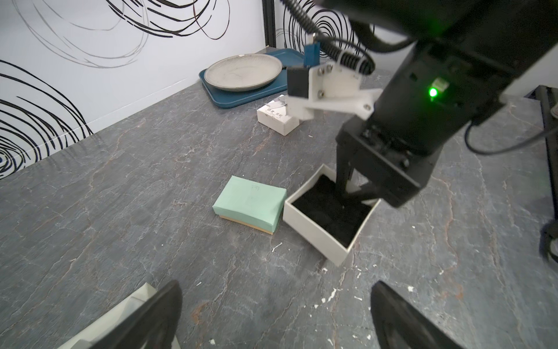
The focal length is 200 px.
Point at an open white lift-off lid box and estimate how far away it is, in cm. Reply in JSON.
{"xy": [314, 237], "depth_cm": 19.5}
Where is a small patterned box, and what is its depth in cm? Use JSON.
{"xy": [276, 116], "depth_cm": 36.6}
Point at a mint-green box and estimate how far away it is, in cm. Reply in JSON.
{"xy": [250, 205], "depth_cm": 23.8}
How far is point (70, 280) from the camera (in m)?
0.22
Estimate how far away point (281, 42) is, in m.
0.71
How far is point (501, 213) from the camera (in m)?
0.24
